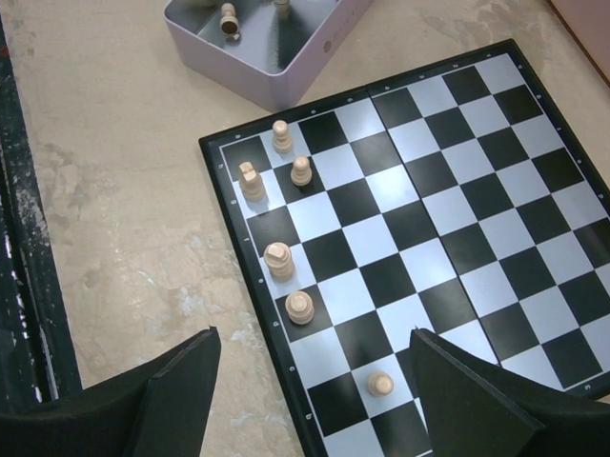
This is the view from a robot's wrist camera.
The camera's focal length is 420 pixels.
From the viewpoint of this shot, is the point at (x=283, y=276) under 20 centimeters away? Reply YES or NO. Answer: NO
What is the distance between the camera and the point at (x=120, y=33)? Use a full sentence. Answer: As far as I can tell, the point at (x=120, y=33) is 38.4 centimeters from the camera.
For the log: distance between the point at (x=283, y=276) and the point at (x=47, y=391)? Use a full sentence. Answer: The straight-line distance between the point at (x=283, y=276) and the point at (x=47, y=391) is 18.5 centimeters.
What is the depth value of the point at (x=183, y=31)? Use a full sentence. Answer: The range from the camera to the point at (x=183, y=31) is 32.6 centimeters.
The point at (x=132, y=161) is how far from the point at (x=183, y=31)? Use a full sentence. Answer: The real-world distance between the point at (x=183, y=31) and the point at (x=132, y=161) is approximately 11.0 centimeters.
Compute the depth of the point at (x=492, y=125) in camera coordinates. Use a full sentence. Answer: The point at (x=492, y=125) sits 32.7 centimeters from the camera.
